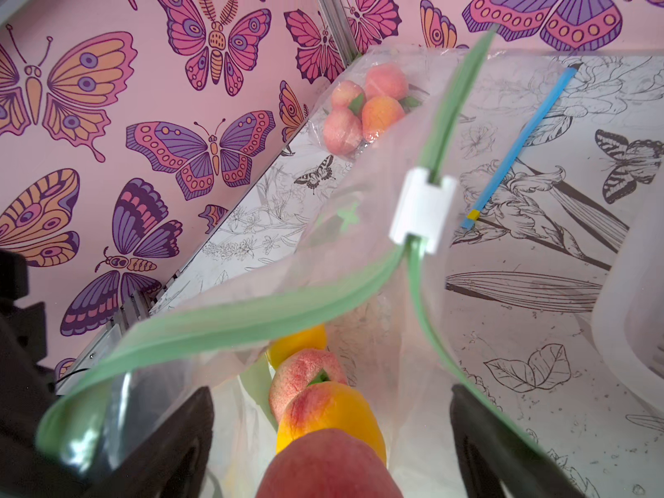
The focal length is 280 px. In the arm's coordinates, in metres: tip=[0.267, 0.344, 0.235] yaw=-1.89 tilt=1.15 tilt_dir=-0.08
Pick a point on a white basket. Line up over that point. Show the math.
White basket: pixel (662, 358)
Spot straight below the gripper: (441, 441)
Gap right in the picture ~ 0.176 m
Gap up in the picture ~ 0.049 m
Picture right, in the arm's axes = (cos(yaw), sin(yaw)) = (cos(-1.89), sin(-1.89)) = (-0.314, -0.949)
Picture up, in the arm's axes = (-sin(yaw), cos(yaw)) = (0.949, -0.314)
Move = gap right * picture right + gap up * picture up = 0.176 * (-0.314, -0.949) + 0.049 * (0.949, -0.314) = (-0.009, -0.182) m
Goal = tip + move = (0.267, 0.344) + (-0.009, -0.182) = (0.258, 0.162) m
Distance to move = sqrt((-0.009)**2 + (-0.182)**2) = 0.182 m
Lined up to begin with (within 0.02 m)? 0.182 >= 0.02, so no
